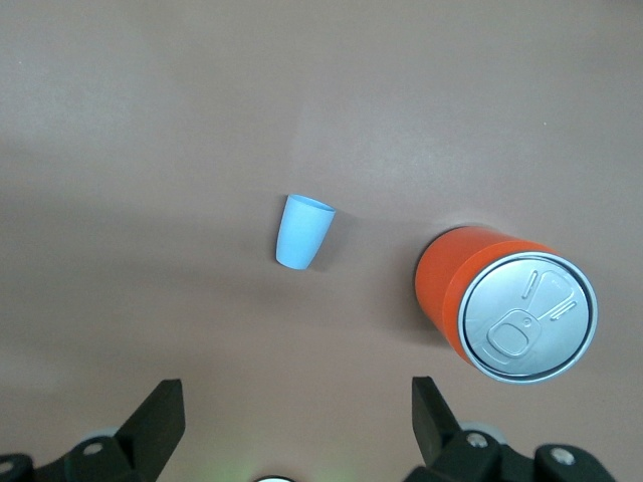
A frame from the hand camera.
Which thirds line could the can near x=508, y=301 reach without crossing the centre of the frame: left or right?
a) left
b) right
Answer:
b)
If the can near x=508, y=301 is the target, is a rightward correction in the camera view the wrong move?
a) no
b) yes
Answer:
a)
